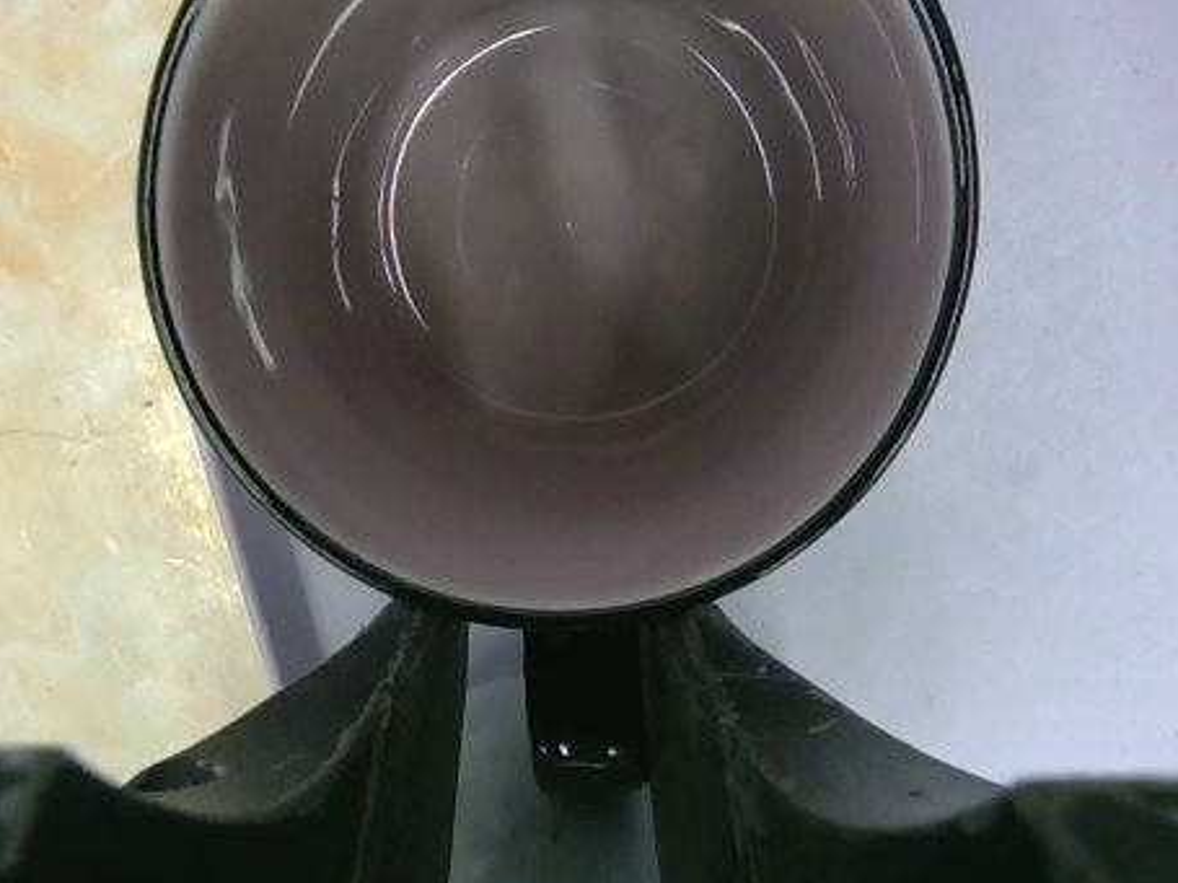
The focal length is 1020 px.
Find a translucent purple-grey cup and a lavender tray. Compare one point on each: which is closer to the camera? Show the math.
Translucent purple-grey cup: at (563, 218), depth: about 14.6 cm
Lavender tray: at (1158, 348), depth: about 18.9 cm
Depths: 14.6 < 18.9
Answer: translucent purple-grey cup
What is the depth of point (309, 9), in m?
0.11
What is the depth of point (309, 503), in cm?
11.0
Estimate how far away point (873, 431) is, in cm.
10.4
